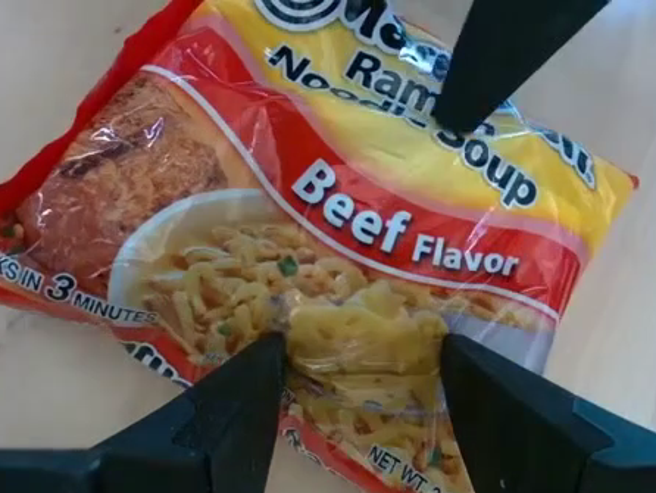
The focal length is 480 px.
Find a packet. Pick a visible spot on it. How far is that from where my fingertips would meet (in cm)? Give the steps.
Where the fingertips would meet: pixel (360, 352), depth ≈ 11.0 cm
Packet: pixel (255, 199), depth ≈ 10.7 cm
Ahead = object depth − fingertip depth = 10.7 − 11.0 = -0.3 cm
Right of the fingertips ≈ -2.4 cm
Down from the fingertips ≈ -3.5 cm
Total distance = √(ahead² + right² + down²) = √((-0.3)² + (-2.4)² + (-3.5)²) = 4.3 cm
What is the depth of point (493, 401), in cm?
8.0
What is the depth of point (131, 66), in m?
0.106
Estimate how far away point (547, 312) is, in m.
0.110
